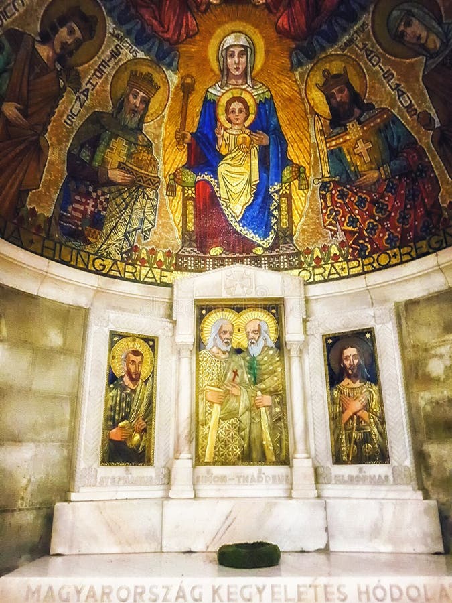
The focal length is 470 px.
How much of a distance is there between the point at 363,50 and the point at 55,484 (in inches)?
318

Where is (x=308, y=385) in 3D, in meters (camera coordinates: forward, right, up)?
(7.89, 1.38, -1.41)

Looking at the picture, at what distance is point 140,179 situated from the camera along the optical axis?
829 centimetres

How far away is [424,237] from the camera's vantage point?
7391 millimetres

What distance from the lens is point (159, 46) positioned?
7.66 m

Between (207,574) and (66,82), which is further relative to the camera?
(66,82)

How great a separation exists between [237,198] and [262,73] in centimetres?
214

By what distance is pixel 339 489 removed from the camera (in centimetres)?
718

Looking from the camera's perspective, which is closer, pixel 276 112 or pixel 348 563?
pixel 348 563

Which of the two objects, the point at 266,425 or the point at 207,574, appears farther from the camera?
the point at 266,425

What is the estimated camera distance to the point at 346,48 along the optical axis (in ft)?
24.6

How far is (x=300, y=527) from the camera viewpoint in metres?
6.76

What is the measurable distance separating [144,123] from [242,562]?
22.4 feet

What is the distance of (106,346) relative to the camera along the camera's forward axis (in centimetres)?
772

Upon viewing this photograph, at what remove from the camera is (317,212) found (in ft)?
27.7

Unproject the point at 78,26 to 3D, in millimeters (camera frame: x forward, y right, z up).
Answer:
(6902, -2156, 4024)

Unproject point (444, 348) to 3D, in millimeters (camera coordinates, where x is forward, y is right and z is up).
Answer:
(6984, 3233, -689)

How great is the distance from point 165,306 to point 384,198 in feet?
13.7

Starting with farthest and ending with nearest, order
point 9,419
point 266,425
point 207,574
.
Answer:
point 266,425 → point 9,419 → point 207,574

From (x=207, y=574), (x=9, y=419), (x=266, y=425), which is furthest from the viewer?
(x=266, y=425)

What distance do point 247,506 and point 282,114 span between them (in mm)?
6475

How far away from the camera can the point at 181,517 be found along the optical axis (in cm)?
688

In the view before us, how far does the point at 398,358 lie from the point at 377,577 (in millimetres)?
3298
